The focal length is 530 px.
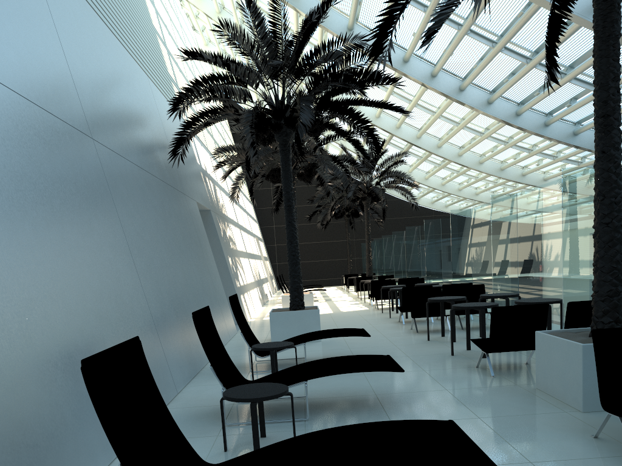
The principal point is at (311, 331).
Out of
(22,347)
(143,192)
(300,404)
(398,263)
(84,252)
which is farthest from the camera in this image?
(398,263)

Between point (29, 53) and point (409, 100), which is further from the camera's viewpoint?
point (409, 100)

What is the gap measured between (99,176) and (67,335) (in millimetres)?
2724

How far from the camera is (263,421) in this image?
4.81 metres

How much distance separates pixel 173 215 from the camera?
9.62 m

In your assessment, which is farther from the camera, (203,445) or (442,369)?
(442,369)

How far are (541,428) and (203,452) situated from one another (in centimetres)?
292

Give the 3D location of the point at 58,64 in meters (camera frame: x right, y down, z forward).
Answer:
(-2.84, -3.01, 5.95)

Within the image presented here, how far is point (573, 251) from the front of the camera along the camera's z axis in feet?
24.8

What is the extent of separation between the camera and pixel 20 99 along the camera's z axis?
186 inches

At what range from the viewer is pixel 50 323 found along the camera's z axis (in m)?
4.08

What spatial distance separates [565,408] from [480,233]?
813 centimetres

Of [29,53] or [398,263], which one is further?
[398,263]

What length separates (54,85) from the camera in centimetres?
564

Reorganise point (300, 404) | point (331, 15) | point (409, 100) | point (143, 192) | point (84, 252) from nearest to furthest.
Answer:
point (84, 252), point (300, 404), point (143, 192), point (331, 15), point (409, 100)

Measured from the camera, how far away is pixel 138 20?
11.9 metres

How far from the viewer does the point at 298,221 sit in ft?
115

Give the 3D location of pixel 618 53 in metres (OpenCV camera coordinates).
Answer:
(2.94, -2.65, 5.06)

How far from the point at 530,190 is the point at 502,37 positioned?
602 cm

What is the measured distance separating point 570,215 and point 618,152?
2.46 metres

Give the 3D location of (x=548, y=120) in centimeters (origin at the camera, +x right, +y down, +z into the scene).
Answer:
(722, -641, 1607)

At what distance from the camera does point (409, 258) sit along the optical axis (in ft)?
61.8

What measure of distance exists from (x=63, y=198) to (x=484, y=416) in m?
4.49
